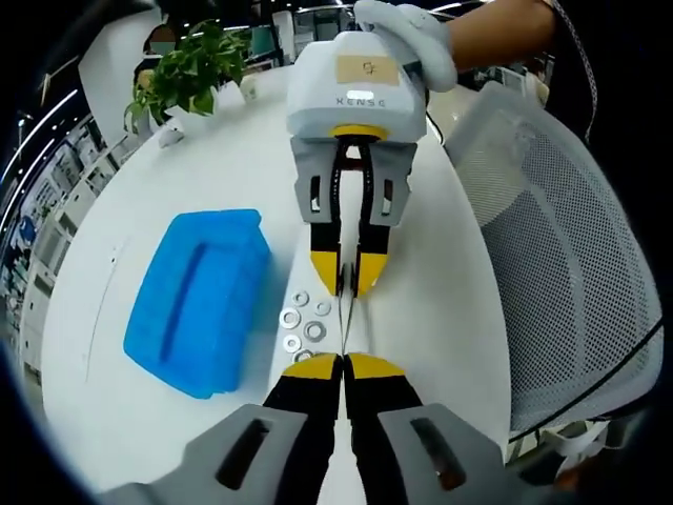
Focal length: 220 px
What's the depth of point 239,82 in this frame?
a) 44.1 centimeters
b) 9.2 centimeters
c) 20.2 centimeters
a
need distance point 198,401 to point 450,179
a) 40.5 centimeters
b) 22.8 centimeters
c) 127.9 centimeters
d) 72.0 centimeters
a
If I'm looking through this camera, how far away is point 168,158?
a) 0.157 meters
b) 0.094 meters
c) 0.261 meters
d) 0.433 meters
d
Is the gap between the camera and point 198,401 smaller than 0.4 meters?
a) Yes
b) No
a
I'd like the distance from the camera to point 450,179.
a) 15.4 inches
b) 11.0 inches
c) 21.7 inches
b
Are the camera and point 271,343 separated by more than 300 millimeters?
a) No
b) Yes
a
